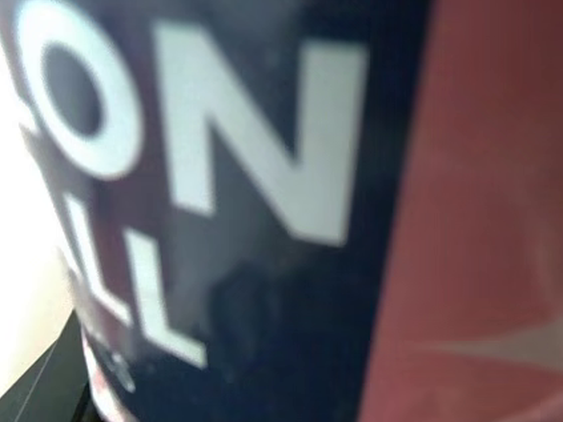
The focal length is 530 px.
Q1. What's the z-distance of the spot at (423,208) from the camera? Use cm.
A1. Looks like 4.0 centimetres.

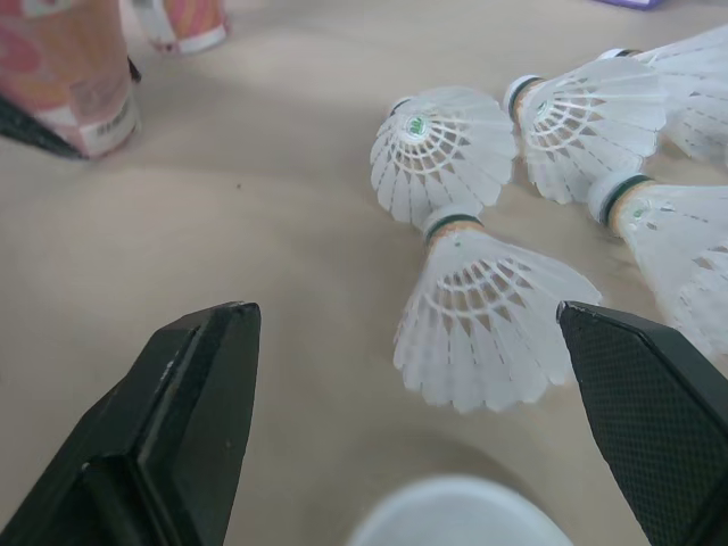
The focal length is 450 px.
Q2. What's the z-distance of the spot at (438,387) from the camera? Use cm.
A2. Looks like 14.6 centimetres.

